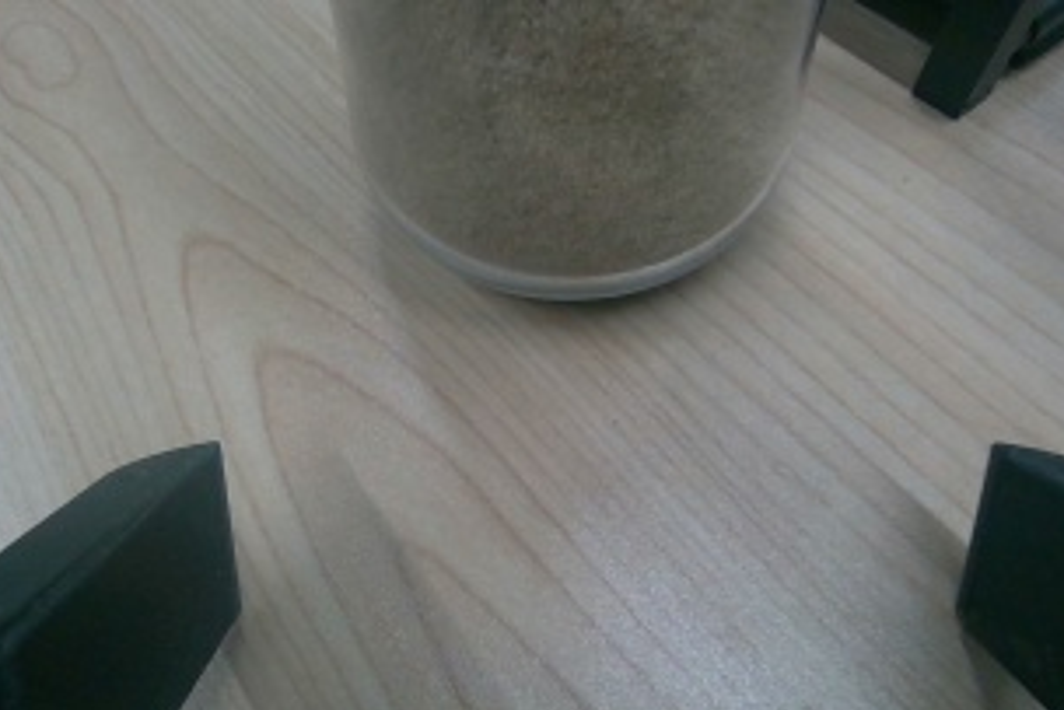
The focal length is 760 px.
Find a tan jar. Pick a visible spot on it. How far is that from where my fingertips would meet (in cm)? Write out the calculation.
Where the fingertips would meet: at (587, 463), depth ≈ 11.2 cm
Tan jar: at (575, 120), depth ≈ 10.8 cm
Ahead = object depth − fingertip depth = 10.8 − 11.2 = -0.4 cm
Right of the fingertips ≈ -0.2 cm
Down from the fingertips ≈ -4.9 cm
Straight-line distance = √(ahead² + right² + down²) = √((-0.4)² + (-0.2)² + (-4.9)²) = 4.9 cm
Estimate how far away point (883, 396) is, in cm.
13.2
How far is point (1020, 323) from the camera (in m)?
0.137
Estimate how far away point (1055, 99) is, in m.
0.163
